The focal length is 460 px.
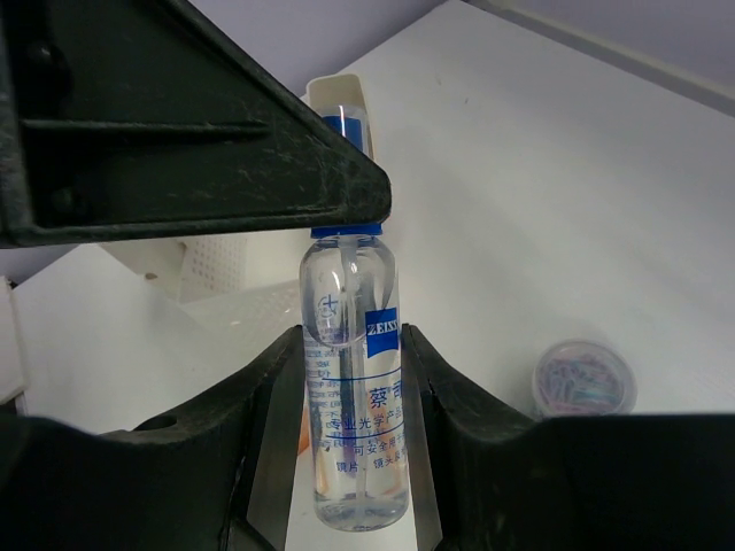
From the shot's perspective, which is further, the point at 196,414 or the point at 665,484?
the point at 196,414

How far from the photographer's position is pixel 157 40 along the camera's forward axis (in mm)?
100

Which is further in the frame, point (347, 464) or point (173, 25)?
point (347, 464)

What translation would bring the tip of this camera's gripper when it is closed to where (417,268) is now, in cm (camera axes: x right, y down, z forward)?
(4.8, -2.9, 26.1)

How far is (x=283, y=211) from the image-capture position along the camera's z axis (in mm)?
112

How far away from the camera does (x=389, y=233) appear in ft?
1.437

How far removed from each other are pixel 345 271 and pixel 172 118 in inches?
2.34

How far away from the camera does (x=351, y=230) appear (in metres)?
0.136

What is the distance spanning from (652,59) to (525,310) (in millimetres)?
361

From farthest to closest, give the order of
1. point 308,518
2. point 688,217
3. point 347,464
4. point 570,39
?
point 570,39 → point 688,217 → point 308,518 → point 347,464

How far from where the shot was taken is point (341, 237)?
0.136 meters

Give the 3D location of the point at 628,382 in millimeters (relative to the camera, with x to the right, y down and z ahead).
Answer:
(155, 62, 269)

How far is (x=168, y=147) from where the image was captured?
0.104 meters

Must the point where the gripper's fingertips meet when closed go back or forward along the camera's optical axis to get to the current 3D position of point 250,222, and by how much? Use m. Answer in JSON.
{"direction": "back", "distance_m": 0.039}

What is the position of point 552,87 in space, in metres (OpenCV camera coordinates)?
(0.200, -0.208, 0.491)

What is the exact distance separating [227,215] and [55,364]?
46.5 cm

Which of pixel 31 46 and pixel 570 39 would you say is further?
pixel 570 39

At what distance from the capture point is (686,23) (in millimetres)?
456

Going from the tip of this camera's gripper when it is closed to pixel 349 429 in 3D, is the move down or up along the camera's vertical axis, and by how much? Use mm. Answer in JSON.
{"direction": "down", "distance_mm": 26}

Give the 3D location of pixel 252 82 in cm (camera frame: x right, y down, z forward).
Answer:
(-2.8, -4.6, 10.6)

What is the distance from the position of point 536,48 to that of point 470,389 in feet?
1.835

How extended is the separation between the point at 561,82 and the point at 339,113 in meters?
0.445

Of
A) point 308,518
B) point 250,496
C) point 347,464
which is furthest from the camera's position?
point 308,518

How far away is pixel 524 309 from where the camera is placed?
0.365 meters

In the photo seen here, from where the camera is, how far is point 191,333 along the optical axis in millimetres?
435

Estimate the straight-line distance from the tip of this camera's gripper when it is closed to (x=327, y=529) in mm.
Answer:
230

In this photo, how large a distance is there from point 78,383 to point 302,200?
43.9cm
